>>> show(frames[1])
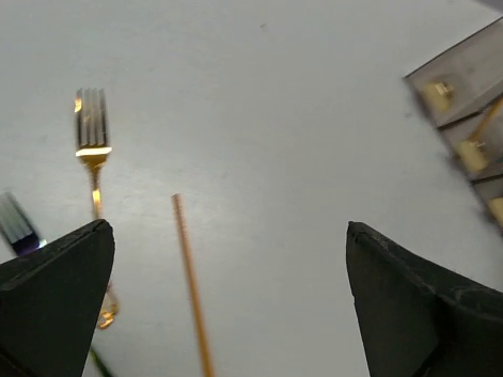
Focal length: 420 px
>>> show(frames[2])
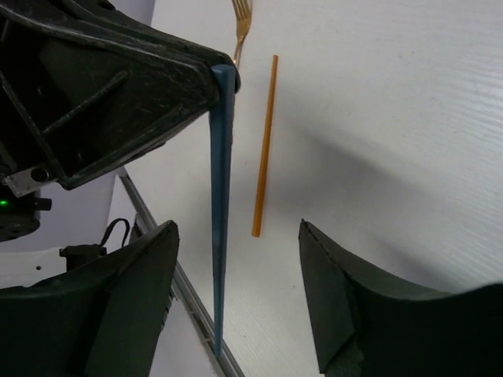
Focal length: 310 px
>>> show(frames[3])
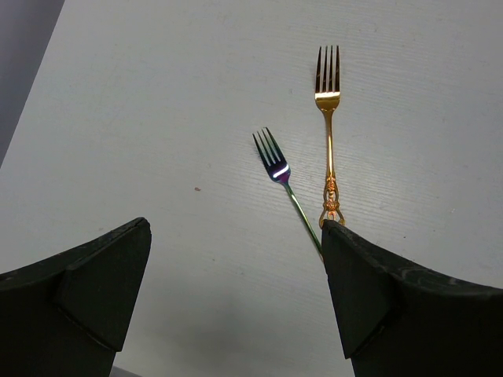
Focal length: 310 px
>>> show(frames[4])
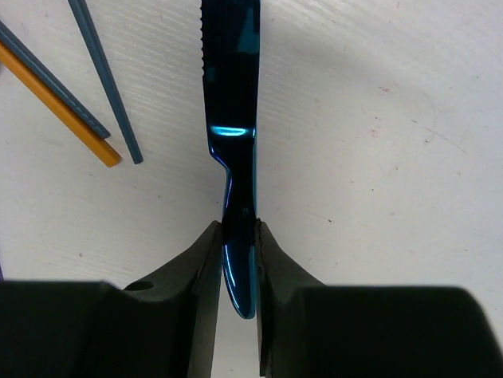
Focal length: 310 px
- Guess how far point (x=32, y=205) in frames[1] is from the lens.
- Around 34.6 cm
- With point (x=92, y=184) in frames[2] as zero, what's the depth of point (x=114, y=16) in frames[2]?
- Around -63.9 cm
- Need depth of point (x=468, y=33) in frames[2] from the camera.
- Around 18.0 cm
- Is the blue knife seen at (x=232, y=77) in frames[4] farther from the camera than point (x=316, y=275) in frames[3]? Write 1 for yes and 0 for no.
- 0
